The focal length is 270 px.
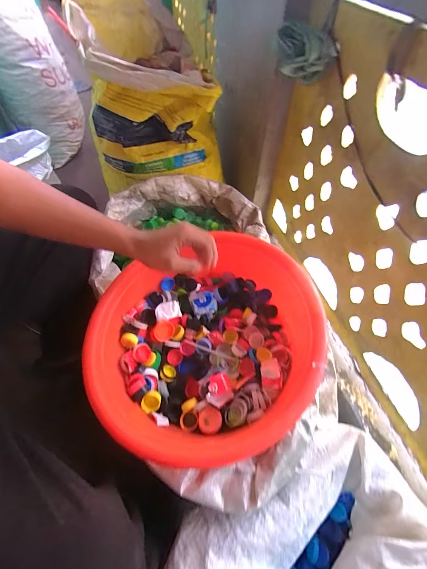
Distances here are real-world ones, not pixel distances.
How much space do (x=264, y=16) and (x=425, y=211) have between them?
0.624m

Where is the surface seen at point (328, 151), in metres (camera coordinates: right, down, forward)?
(0.253, -0.291, 0.547)

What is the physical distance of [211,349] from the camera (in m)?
0.550

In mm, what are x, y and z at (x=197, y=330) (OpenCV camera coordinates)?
(-29, 91, 575)

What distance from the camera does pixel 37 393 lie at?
31.48 inches

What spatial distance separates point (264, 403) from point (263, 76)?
0.781 meters

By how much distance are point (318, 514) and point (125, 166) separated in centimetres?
80.6

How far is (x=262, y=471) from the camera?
0.414 m

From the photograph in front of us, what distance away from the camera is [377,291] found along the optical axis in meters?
0.529

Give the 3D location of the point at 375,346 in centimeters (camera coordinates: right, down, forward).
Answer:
(36.1, 13.4, 58.4)

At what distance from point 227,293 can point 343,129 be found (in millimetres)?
405

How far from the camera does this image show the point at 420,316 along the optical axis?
44.9 centimetres

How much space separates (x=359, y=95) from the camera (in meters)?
0.435

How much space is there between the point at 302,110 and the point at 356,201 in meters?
0.265

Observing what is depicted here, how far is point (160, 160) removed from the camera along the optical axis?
0.698 m

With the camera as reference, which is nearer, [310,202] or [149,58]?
[310,202]

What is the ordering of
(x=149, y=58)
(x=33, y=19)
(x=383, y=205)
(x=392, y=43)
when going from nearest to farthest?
1. (x=392, y=43)
2. (x=383, y=205)
3. (x=149, y=58)
4. (x=33, y=19)

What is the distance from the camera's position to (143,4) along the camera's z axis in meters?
0.662

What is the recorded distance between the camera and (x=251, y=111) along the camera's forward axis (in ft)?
2.377

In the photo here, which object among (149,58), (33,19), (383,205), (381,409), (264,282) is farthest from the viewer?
(33,19)

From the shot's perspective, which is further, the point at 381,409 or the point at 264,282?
the point at 381,409

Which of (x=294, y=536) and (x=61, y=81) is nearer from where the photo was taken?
(x=294, y=536)

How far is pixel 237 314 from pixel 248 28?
2.684 feet
